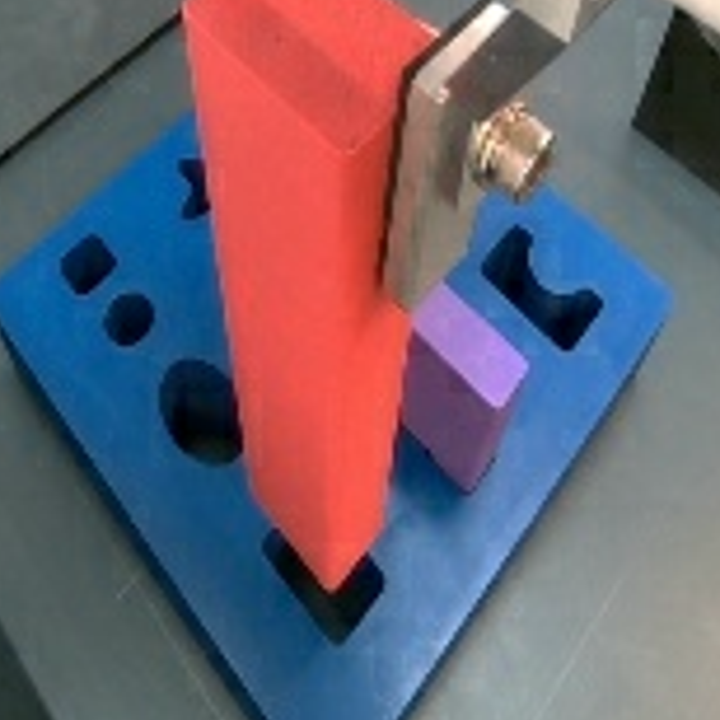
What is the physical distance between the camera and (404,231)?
0.131 m

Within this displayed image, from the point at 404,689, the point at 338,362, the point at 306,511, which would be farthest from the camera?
the point at 404,689

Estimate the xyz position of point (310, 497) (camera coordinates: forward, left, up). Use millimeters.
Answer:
(213, 14, -30)

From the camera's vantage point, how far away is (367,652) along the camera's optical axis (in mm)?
273

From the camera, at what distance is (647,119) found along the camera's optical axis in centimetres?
45.7

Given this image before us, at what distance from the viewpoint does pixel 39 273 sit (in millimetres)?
330

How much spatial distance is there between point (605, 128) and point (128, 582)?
34.3 cm

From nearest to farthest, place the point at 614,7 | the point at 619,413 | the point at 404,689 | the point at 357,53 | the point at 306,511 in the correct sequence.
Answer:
the point at 357,53 → the point at 306,511 → the point at 404,689 → the point at 619,413 → the point at 614,7

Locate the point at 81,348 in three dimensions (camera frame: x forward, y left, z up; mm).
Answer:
(316, 124, 4)

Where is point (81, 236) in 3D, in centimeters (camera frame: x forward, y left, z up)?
(34.1, 13.4, 4.5)

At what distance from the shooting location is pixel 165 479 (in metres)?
0.294

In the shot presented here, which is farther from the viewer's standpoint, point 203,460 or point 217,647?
point 203,460

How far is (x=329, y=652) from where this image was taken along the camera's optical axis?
0.272 meters

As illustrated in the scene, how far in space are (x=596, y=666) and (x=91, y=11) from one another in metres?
0.394

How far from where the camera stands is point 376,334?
0.535 ft

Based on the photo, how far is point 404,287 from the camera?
0.139 meters

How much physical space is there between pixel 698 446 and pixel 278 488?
0.238 metres

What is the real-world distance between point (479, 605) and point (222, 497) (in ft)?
0.355

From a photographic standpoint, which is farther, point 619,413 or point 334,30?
point 619,413

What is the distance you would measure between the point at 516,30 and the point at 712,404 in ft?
1.033

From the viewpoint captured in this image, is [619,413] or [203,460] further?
[619,413]

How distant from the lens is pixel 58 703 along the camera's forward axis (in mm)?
303

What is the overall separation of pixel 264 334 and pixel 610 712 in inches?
8.85
